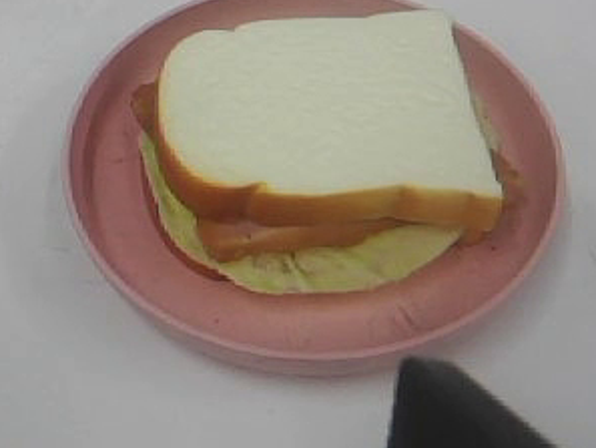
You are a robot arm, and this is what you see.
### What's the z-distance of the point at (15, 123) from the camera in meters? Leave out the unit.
0.469

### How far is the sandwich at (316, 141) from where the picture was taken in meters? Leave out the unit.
0.402

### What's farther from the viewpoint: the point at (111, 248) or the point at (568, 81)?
point at (568, 81)

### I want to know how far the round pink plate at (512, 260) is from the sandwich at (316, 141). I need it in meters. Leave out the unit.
0.093

